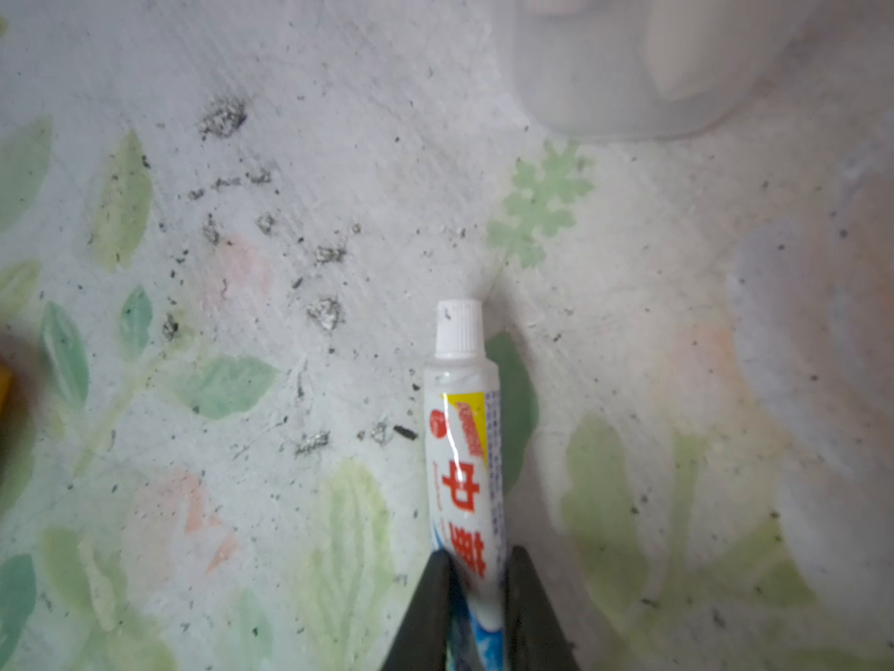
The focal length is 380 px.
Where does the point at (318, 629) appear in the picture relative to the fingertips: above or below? below
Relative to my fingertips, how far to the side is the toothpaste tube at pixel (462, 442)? 4mm left
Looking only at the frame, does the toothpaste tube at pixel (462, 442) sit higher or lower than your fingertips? higher
